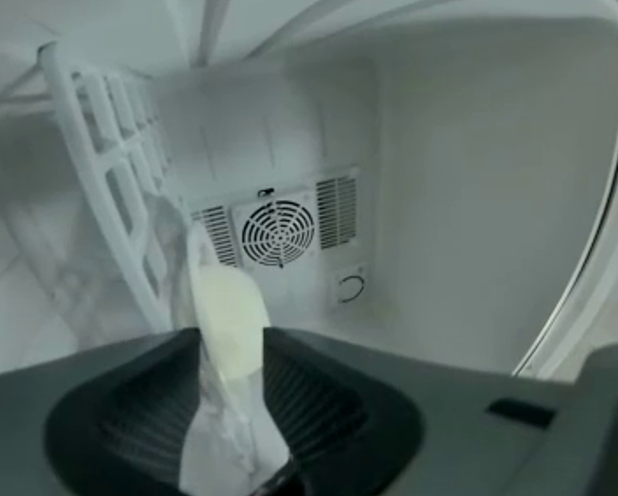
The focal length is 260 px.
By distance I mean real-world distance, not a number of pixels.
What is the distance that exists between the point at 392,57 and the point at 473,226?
0.539 ft

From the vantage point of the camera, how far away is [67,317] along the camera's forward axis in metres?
0.210

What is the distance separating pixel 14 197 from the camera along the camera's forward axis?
0.472ft

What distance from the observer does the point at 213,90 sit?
19.1cm

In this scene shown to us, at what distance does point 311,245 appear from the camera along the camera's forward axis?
12.53 inches

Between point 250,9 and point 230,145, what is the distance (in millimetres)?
176

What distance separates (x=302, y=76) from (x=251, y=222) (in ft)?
0.503

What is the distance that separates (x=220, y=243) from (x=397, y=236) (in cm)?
20.4

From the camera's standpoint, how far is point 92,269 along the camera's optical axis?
0.756 ft

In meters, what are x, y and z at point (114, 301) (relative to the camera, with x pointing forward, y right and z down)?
(0.263, -0.225, 0.074)

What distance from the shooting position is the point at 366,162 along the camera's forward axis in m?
0.289

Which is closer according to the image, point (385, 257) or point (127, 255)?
point (127, 255)

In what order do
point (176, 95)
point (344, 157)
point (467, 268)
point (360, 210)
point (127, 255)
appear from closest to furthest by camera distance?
point (127, 255), point (176, 95), point (467, 268), point (344, 157), point (360, 210)

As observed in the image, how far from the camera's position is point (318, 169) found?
273mm

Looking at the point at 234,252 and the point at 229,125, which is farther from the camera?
the point at 234,252

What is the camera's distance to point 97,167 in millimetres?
58

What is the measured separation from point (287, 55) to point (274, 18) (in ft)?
0.485

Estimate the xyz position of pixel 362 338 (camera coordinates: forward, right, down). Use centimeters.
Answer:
(37.9, 7.6, 12.5)

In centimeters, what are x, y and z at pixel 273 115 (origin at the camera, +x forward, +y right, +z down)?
(22.4, -2.9, -12.2)

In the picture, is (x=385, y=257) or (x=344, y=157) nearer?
(x=344, y=157)

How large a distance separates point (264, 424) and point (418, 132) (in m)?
0.347

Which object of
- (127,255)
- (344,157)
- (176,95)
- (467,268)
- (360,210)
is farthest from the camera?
(360,210)

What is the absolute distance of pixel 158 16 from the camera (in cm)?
4.4
